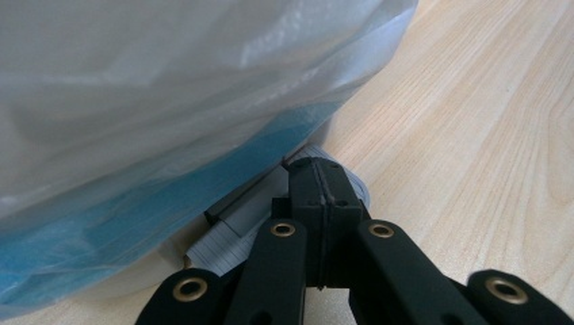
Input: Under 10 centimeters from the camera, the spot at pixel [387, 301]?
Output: Yes.
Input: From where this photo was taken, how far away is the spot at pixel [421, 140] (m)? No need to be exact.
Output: About 0.15 meters.
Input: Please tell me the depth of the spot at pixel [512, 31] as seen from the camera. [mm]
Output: About 214 millimeters.
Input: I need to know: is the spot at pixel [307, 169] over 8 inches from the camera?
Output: No.
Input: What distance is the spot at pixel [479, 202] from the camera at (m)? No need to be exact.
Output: About 0.13 meters.
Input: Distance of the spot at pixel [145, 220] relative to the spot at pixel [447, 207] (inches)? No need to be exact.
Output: About 5 inches.
